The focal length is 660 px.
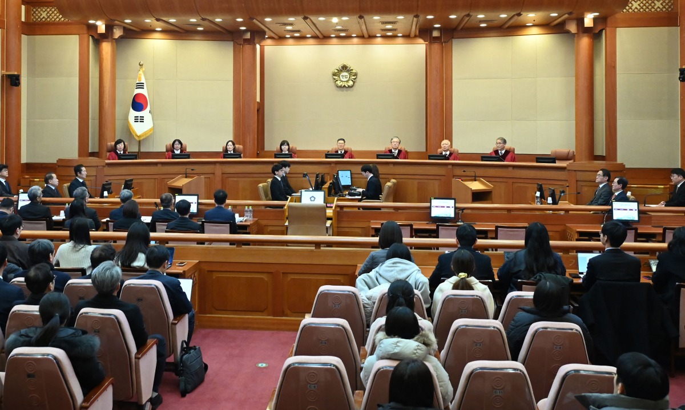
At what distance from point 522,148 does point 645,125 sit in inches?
96.6

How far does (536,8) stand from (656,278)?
311 inches

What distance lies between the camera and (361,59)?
1552 cm

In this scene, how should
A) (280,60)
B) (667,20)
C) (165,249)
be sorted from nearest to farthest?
(165,249), (667,20), (280,60)

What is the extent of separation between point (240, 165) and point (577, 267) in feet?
24.7

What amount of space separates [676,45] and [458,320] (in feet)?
36.1

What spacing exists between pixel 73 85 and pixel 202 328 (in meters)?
9.54

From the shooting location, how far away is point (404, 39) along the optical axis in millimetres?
15227

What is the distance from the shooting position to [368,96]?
15.6 metres

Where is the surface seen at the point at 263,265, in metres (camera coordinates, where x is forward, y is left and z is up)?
(5.77, 0.69, -0.53)

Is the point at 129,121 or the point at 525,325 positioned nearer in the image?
the point at 525,325

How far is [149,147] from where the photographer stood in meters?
14.6

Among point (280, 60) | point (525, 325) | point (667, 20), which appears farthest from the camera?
point (280, 60)

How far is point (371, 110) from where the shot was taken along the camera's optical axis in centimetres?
1560

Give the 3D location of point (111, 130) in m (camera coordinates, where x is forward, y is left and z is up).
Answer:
(13.68, 4.78, 1.53)

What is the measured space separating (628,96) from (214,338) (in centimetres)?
981

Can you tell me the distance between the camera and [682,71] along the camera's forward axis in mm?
11438

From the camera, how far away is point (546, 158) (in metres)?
11.4

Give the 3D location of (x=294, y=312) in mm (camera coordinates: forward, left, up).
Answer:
(5777, 416, -936)

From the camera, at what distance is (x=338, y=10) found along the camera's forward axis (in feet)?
39.2

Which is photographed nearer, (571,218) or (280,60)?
(571,218)

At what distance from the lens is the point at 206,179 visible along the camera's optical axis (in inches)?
471

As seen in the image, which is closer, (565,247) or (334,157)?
(565,247)
